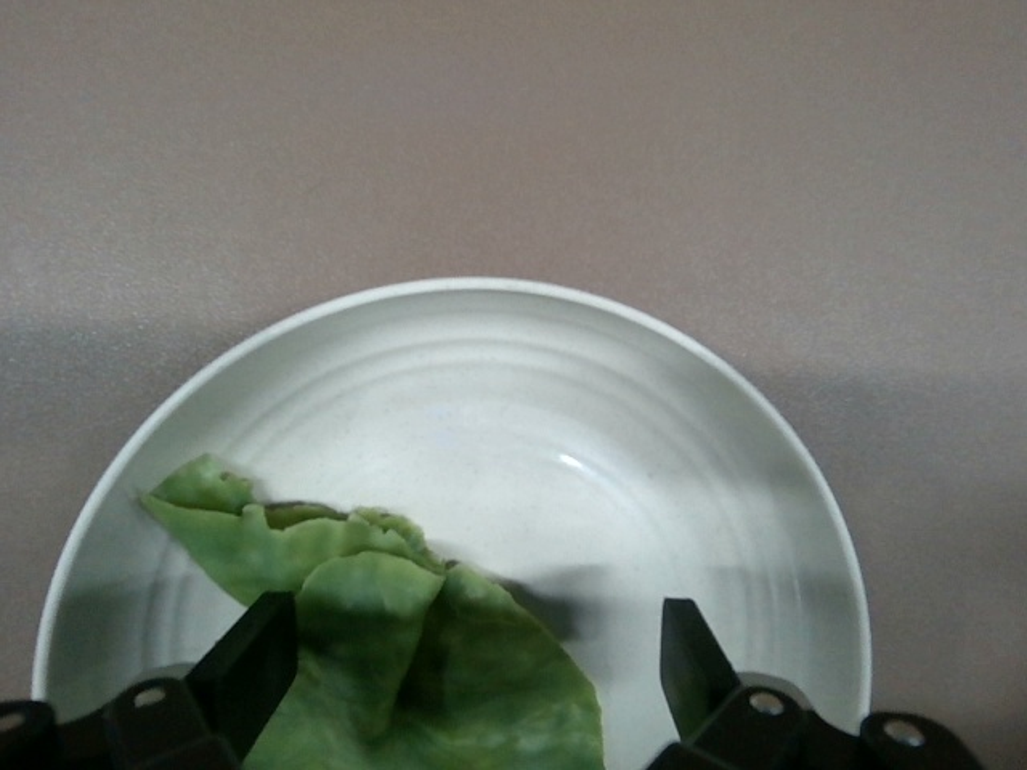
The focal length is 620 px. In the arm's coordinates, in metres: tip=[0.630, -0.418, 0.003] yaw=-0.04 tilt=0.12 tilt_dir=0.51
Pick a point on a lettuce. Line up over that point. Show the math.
Lettuce: at (418, 674)
Going straight down, the gripper lands at: (479, 626)
Error right in the picture ≈ -0.016 m
Error up in the picture ≈ -0.009 m
Picture right, in the arm's axes = (cos(yaw), sin(yaw)) = (cos(-0.04), sin(-0.04)) = (0.999, -0.040)
Picture up, in the arm's axes = (-sin(yaw), cos(yaw)) = (0.040, 0.999)
Move = error right × picture right + error up × picture up = -0.016 × (0.999, -0.040) + (-0.009) × (0.040, 0.999) = (-0.016, -0.008) m
Goal = tip + move = (0.630, -0.418) + (-0.016, -0.008) = (0.614, -0.426) m
Length of the move = √((-0.016)² + (-0.008)²) = 0.018 m
Lined up before moving (within 0.02 m)? 0.018 < 0.02, so yes
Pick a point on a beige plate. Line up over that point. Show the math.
Beige plate: at (530, 417)
Going straight down, the gripper lands at: (479, 626)
Error right in the picture ≈ 0.015 m
Error up in the picture ≈ 0.056 m
Picture right, in the arm's axes = (cos(yaw), sin(yaw)) = (cos(-0.04), sin(-0.04)) = (0.999, -0.040)
Picture up, in the arm's axes = (-sin(yaw), cos(yaw)) = (0.040, 0.999)
Move = error right × picture right + error up × picture up = 0.015 × (0.999, -0.040) + 0.056 × (0.040, 0.999) = (0.017, 0.055) m
Goal = tip + move = (0.630, -0.418) + (0.017, 0.055) = (0.647, -0.363) m
Length of the move = √(0.017² + 0.055²) = 0.058 m
Lined up before moving (within 0.02 m)? 0.058 ≥ 0.02, so no
